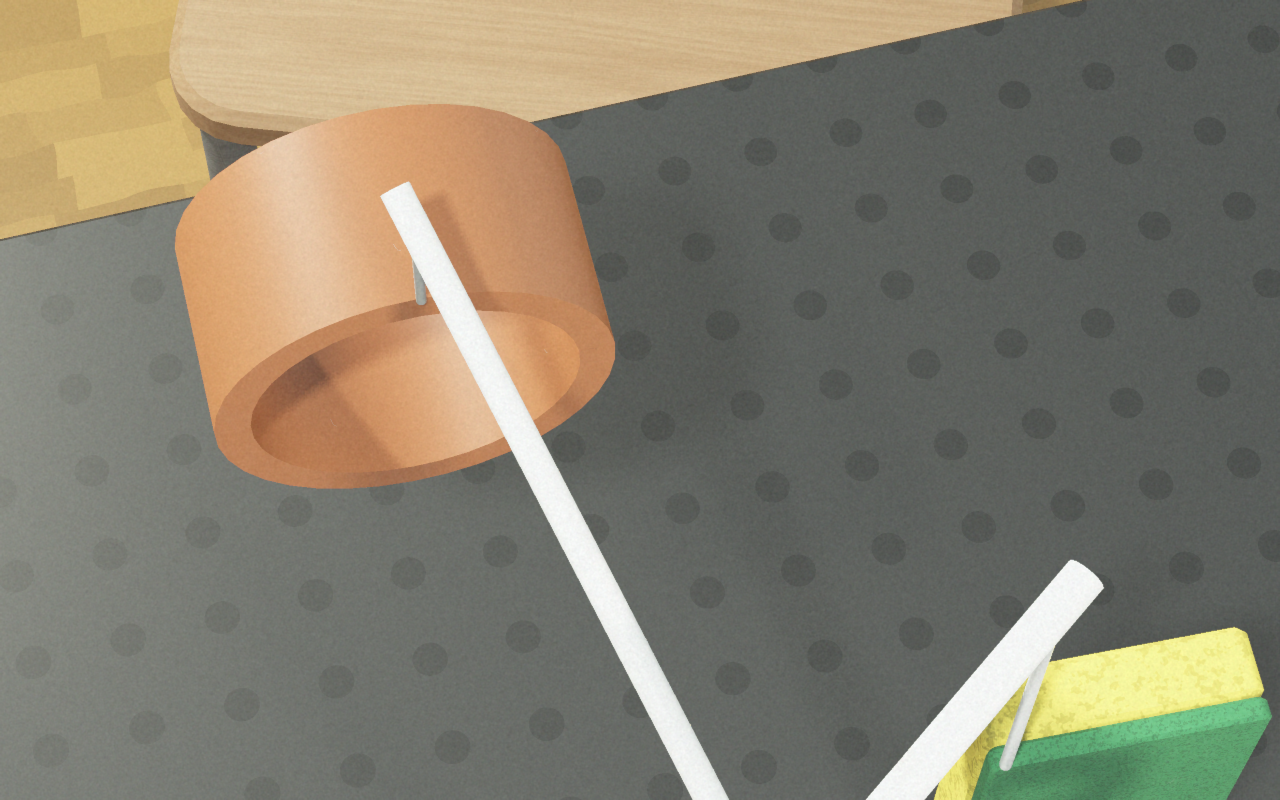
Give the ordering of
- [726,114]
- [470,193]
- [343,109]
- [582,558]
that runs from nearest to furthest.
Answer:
[582,558] < [470,193] < [726,114] < [343,109]

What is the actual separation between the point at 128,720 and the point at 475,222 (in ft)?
1.293

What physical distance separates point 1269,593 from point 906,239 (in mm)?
174

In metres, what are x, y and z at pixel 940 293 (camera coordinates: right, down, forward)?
(0.103, -0.037, 1.135)

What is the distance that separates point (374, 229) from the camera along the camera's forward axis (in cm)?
71.4

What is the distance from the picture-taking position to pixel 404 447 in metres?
0.784

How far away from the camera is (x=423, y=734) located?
3.488 ft

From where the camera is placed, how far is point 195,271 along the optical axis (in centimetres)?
74.0

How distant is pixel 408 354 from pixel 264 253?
81 mm

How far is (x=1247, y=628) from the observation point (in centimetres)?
108.4

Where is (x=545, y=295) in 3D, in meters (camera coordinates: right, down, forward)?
(-0.021, -0.023, 0.720)

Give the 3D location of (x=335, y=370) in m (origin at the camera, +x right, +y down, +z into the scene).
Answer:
(-0.073, -0.007, 0.789)

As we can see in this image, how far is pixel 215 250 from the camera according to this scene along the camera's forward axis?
2.402 feet

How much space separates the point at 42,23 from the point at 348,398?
5.017 ft

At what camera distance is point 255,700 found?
3.501 ft

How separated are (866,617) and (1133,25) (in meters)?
0.250

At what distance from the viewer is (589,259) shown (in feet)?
2.456

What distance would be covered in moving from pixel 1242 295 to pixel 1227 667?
34.6cm

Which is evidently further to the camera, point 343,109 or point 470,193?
point 343,109

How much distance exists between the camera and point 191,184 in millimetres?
2203

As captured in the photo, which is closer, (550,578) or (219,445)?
(219,445)

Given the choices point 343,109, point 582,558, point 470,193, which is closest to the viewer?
point 582,558

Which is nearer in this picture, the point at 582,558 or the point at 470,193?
the point at 582,558
